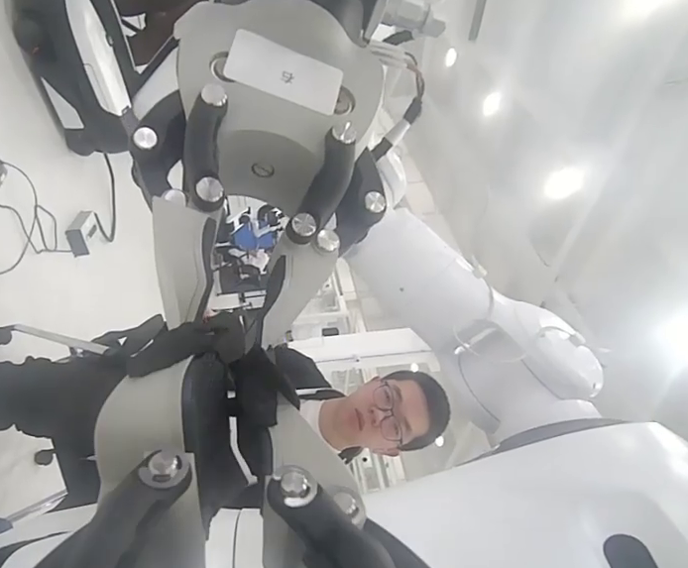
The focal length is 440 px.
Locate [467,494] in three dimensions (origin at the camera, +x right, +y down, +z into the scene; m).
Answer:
(0.095, 0.171, 0.359)

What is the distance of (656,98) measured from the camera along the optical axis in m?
4.40

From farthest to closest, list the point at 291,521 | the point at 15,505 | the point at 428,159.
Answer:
1. the point at 428,159
2. the point at 15,505
3. the point at 291,521

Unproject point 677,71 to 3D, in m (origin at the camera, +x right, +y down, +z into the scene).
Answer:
(2.305, -1.434, 4.295)

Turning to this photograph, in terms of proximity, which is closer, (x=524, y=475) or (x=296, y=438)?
(x=296, y=438)

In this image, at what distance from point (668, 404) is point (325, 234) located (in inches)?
193.59

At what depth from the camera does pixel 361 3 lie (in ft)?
0.65

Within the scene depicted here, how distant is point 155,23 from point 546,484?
122.30 inches

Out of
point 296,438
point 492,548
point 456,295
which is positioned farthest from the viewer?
point 456,295

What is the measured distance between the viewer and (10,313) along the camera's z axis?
137.8 cm

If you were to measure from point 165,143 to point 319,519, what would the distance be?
0.410ft

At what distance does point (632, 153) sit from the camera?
4550mm

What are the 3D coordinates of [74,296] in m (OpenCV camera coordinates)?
(-1.267, 0.052, 1.875)

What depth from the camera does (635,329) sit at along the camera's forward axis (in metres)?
4.49

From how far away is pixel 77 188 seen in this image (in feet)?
6.94

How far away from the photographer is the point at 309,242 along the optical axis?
0.15m

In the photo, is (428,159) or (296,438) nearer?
(296,438)

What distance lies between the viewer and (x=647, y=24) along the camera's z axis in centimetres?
443.9

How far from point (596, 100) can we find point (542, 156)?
0.59 metres

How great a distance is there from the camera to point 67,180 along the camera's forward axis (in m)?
2.03

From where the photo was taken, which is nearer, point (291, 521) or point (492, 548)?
point (291, 521)

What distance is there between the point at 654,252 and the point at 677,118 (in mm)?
973

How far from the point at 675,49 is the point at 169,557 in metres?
5.09
